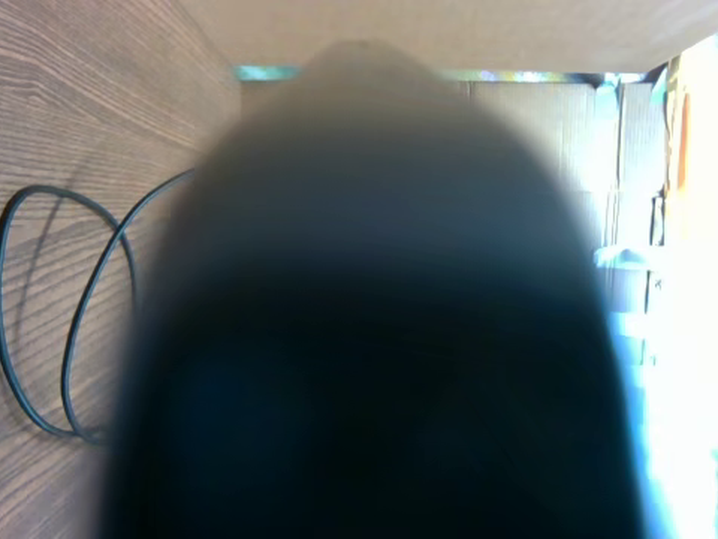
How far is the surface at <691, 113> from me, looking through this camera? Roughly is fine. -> 94 cm
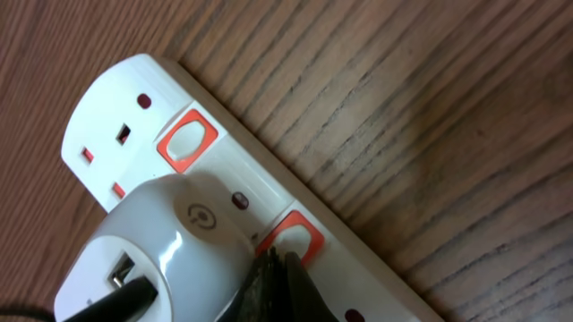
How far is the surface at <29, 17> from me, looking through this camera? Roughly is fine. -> 16 cm
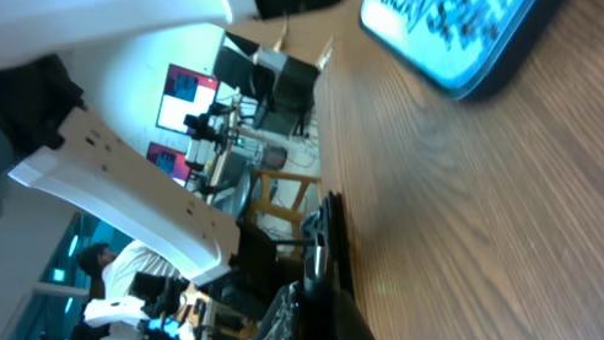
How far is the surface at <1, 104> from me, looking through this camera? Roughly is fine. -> 26 cm
